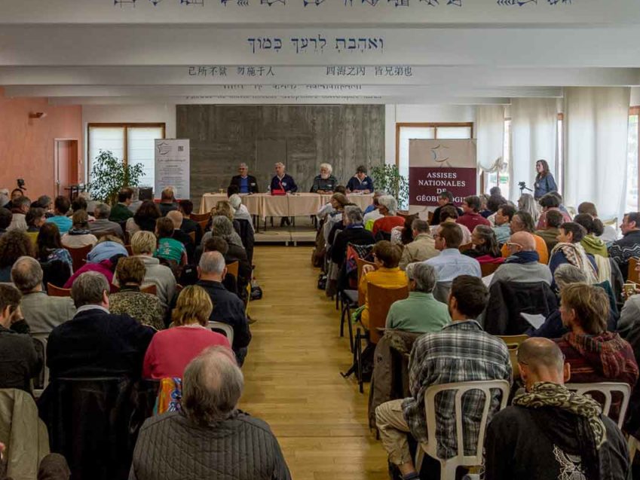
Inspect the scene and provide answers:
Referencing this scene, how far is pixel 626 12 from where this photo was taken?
649 centimetres

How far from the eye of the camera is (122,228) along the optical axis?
9787mm

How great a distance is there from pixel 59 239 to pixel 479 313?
377 cm

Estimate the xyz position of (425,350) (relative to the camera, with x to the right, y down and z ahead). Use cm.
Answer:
(47, 49, 364)

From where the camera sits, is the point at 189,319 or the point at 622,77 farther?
the point at 622,77

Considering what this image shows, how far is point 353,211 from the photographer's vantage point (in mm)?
8739

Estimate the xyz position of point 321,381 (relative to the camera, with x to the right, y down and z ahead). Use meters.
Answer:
(0.01, 1.12, 6.36)

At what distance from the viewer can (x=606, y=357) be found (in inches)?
136

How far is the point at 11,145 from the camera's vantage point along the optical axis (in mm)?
15182

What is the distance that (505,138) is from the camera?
18766 millimetres

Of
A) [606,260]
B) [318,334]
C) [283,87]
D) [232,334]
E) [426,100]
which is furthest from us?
[426,100]

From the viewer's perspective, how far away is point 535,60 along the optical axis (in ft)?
31.6

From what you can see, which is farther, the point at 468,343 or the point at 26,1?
the point at 26,1

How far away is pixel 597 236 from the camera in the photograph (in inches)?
288

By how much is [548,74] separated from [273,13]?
7051 millimetres

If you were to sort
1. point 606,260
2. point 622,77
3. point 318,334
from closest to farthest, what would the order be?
point 606,260 < point 318,334 < point 622,77

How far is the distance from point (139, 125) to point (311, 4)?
584 inches

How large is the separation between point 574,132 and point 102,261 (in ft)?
33.1

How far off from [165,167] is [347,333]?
9.99m

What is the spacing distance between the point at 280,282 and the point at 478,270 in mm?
5162

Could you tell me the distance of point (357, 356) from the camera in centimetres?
641

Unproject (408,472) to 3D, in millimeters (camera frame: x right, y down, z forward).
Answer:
(428, 1119, 3896)

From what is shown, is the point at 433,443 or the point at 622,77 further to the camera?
the point at 622,77
